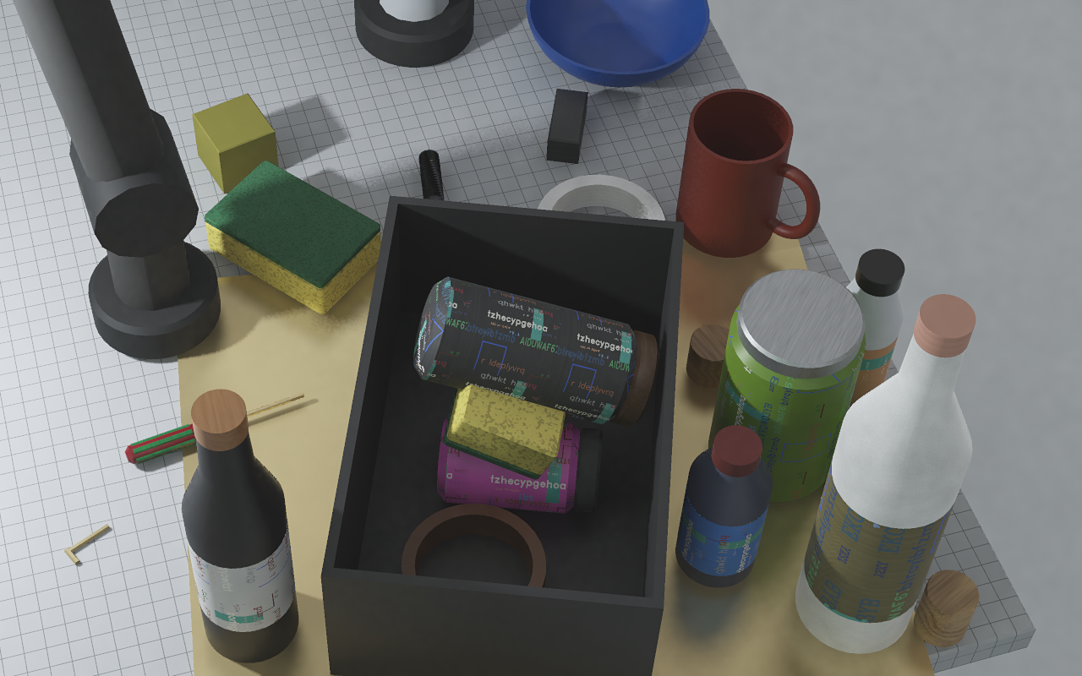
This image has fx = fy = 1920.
### Camera distance of the mug at pixel (x=739, y=190)? Reply in plain English.
Roughly 4.5 ft from the viewpoint.

### How far from the camera would you say the bottle at pixel (x=724, y=509) is? Reply in plain English.
The bottle at pixel (x=724, y=509) sits about 3.9 ft away.

### How far does the hex key at pixel (x=83, y=542) sit from the spot at (x=1034, y=290)? Reply in plain English.
The distance is about 5.1 ft.

